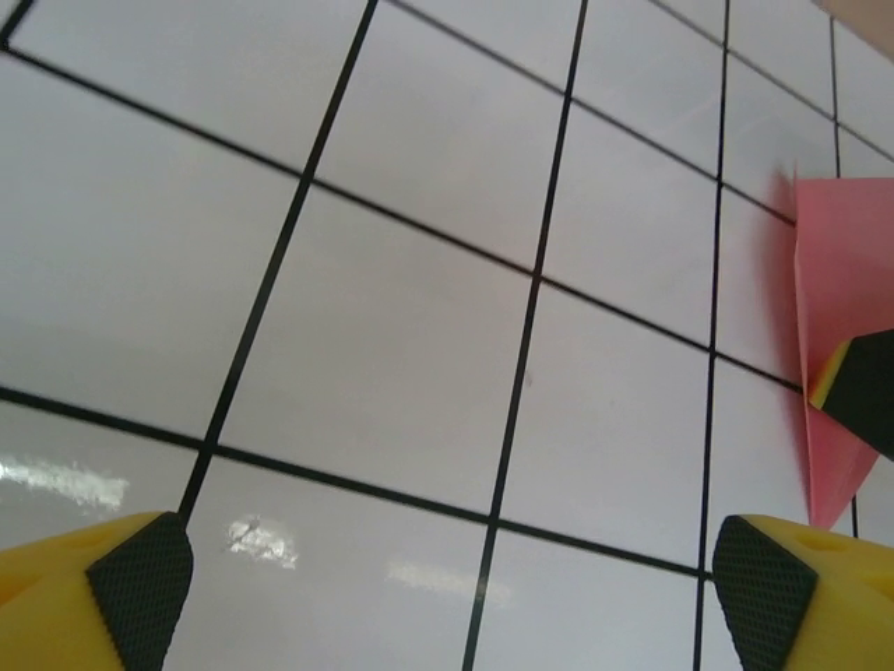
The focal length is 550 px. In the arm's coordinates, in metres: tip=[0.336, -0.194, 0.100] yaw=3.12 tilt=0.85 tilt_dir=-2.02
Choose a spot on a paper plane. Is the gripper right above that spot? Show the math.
Paper plane: at (838, 266)
Spot straight below the gripper: (325, 524)
Offset right in the image: about 0.274 m
Offset up in the image: about 0.133 m
Image right, in the arm's axes = (cos(yaw), sin(yaw)) = (cos(3.12), sin(3.12)) = (-1.000, 0.022)
Image up, in the arm's axes = (-sin(yaw), cos(yaw)) = (-0.022, -1.000)
Move = offset right * image right + offset up * image up = 0.274 * (-1.000, 0.022) + 0.133 * (-0.022, -1.000) = (-0.277, -0.127) m
New position = tip + move = (0.336, -0.194) + (-0.277, -0.127) = (0.059, -0.321) m
Length of the move = sqrt((-0.277)^2 + (-0.127)^2) = 0.305 m
Lined up (within 0.02 m)? 0.305 >= 0.02, so no
